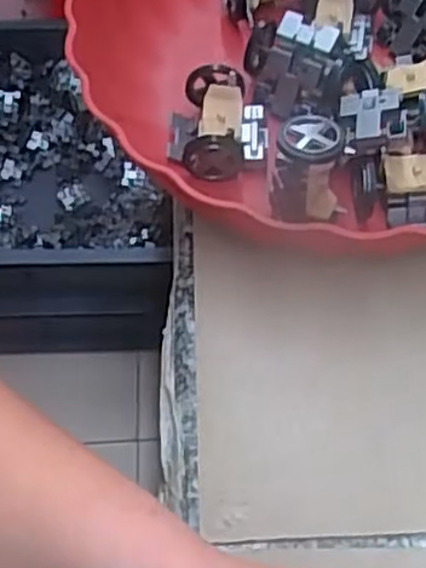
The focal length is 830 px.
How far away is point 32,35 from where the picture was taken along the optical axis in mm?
1253

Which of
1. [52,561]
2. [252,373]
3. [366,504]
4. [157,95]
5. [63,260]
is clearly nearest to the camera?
[52,561]

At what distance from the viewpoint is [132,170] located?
3.852 ft

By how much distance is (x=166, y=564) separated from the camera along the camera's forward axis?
0.24m

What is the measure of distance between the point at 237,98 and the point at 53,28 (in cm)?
94.8

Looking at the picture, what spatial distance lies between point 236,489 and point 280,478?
0.02m

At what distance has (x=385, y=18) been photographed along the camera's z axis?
428 millimetres

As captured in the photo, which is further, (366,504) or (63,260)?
(63,260)

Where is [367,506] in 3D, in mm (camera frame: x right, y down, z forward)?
(57, 82, 302)

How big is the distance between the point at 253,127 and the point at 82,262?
64.2cm

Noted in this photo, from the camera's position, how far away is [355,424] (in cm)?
31.8

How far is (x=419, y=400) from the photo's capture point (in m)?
0.32

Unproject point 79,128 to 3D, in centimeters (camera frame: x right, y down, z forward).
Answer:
(-19.7, -22.8, 123.4)

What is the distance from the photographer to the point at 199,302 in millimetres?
351

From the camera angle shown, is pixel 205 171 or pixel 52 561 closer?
pixel 52 561

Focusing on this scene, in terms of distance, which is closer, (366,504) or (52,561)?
(52,561)

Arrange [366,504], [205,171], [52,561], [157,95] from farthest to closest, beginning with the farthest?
[157,95] → [205,171] → [366,504] → [52,561]

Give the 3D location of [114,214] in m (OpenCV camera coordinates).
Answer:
(-0.133, -0.093, 1.125)

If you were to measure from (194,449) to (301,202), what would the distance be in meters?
0.11

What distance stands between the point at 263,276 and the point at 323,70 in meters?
0.11

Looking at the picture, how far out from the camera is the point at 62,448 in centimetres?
27.4

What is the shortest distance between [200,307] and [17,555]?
5.10 inches

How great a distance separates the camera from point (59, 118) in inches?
48.91
